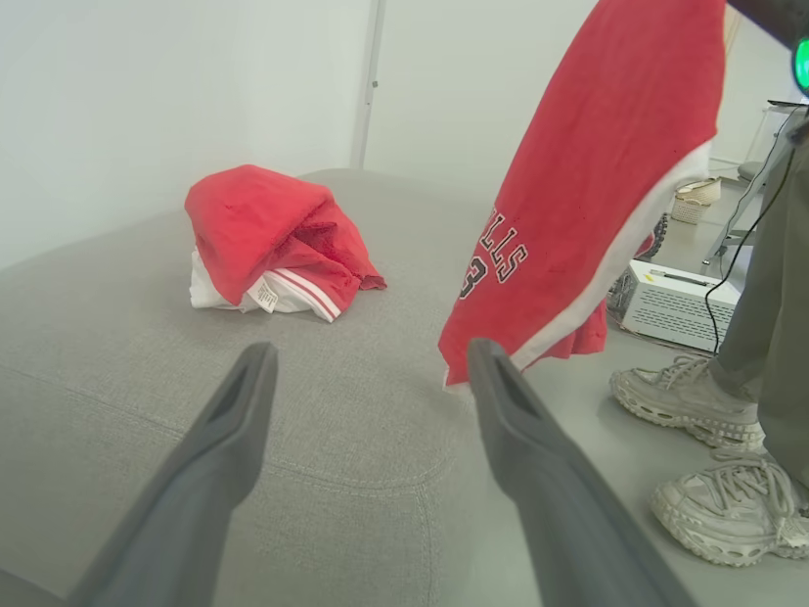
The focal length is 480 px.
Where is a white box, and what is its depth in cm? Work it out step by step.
Position in the image: (673, 303)
Edge pixels: (662, 341), (681, 270)
Size in pixels = sqrt((681 - 662)**2 + (341 - 270)**2) = 73 px
Actual size ~ 20.4 cm
Depth = focal length * actual size / size in pixels = 480 * 20.4 / 73 = 134.1 cm
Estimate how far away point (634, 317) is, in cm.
136.1
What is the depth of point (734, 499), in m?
0.704
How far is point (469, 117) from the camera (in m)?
1.708
